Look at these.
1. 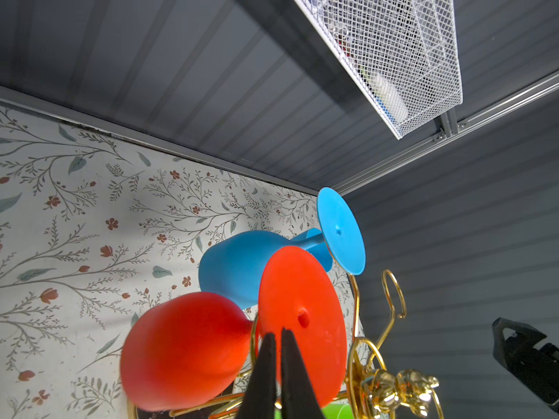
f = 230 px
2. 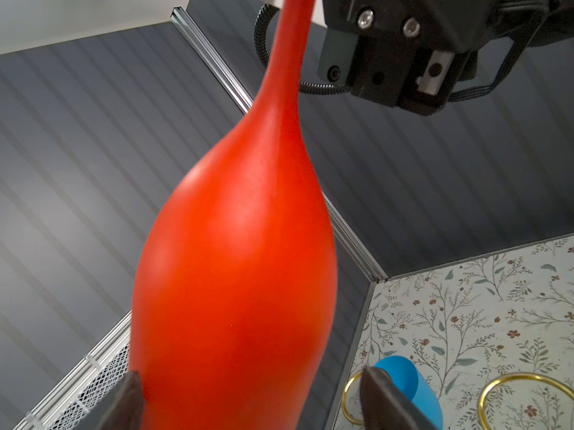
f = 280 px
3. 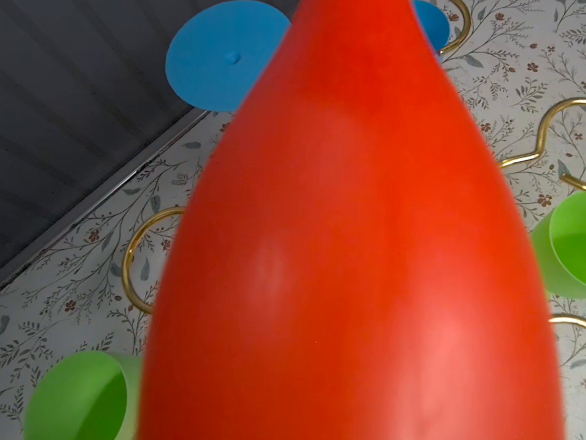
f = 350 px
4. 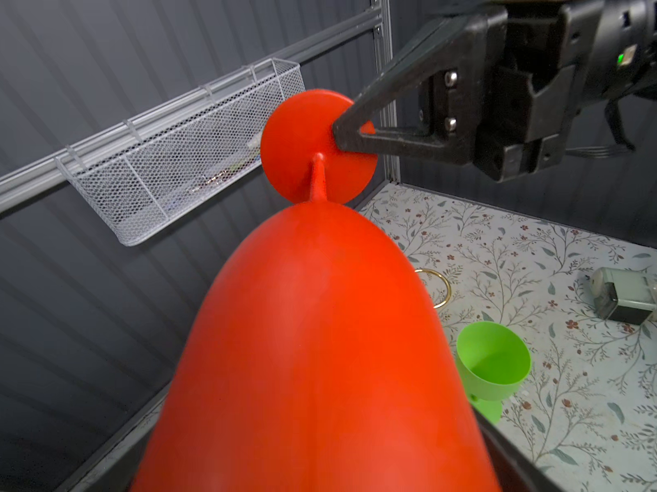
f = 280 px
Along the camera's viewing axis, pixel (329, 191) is 18.3 centimeters out.
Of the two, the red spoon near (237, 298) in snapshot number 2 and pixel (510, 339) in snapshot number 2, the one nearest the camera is the red spoon near (237, 298) in snapshot number 2.
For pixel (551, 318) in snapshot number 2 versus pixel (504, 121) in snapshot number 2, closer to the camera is pixel (551, 318) in snapshot number 2.
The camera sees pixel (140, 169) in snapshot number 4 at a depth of 36.3 centimeters.
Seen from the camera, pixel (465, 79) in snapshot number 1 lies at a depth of 54.3 centimeters.
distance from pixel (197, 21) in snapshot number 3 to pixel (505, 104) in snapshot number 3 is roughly 46.2 centimeters
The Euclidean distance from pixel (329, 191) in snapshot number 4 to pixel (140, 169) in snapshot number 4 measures 31.8 centimeters.
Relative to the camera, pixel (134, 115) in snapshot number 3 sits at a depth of 56.6 centimeters.
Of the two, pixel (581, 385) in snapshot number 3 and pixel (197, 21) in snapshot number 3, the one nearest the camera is pixel (197, 21) in snapshot number 3.
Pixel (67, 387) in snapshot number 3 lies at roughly 33.9 centimeters from the camera.
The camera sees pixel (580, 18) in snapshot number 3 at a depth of 50.8 centimeters.
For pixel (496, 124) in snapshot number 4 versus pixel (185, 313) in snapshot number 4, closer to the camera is pixel (496, 124) in snapshot number 4.
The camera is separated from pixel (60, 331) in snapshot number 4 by 46.2 centimeters.
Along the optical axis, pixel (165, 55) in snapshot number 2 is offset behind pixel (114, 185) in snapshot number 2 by 19.8 centimeters.
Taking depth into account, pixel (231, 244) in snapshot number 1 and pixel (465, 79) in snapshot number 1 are 64.1 centimeters apart.
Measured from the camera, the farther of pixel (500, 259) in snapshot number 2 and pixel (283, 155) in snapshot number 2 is pixel (500, 259) in snapshot number 2.
